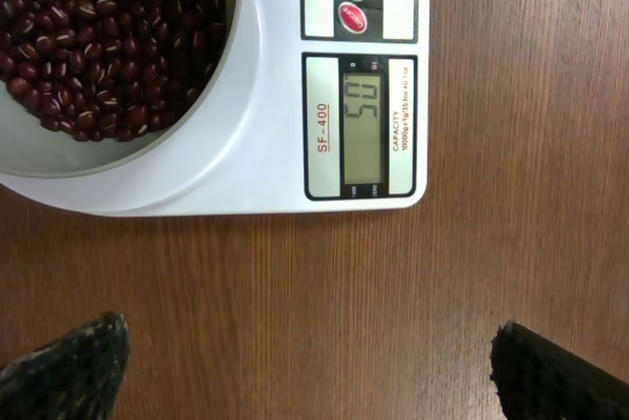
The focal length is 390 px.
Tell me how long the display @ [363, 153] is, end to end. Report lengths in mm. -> 52 mm
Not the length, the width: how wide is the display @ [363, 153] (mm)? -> 18 mm
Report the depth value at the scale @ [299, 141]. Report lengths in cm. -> 18.5 cm
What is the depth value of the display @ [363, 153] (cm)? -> 19.1 cm
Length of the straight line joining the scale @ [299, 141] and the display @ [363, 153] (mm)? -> 32 mm
